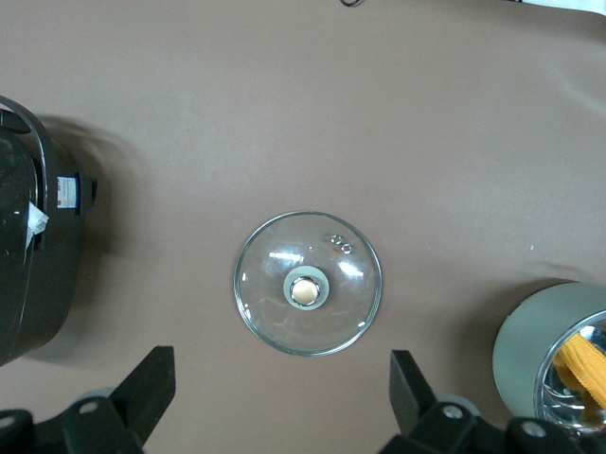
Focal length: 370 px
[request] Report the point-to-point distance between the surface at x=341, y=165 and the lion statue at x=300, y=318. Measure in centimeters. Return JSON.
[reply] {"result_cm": null}
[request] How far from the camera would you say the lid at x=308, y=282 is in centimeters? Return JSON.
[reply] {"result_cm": 54.8}
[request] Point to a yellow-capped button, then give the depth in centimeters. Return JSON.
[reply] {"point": null, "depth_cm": null}
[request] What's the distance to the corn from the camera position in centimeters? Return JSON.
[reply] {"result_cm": 51.0}
